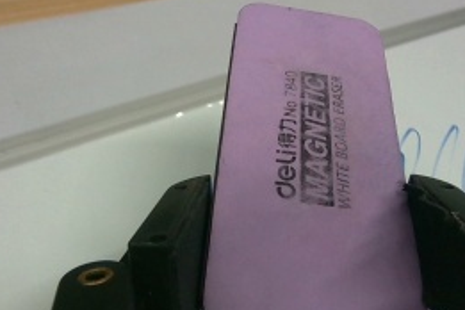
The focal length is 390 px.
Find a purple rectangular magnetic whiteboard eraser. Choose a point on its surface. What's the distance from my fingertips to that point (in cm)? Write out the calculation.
Where the fingertips would meet: pixel (305, 218), depth ≈ 11.4 cm
Purple rectangular magnetic whiteboard eraser: pixel (312, 284), depth ≈ 8.5 cm
Forward = object depth - fingertip depth = 8.5 - 11.4 = -2.9 cm
Right of the fingertips ≈ -0.1 cm
Down from the fingertips ≈ 1.3 cm
Distance = √(forward² + right² + down²) = √((-2.9)² + (-0.1)² + 1.3²) = 3.2 cm
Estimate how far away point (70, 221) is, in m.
0.17
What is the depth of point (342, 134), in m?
0.11
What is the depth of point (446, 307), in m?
0.08
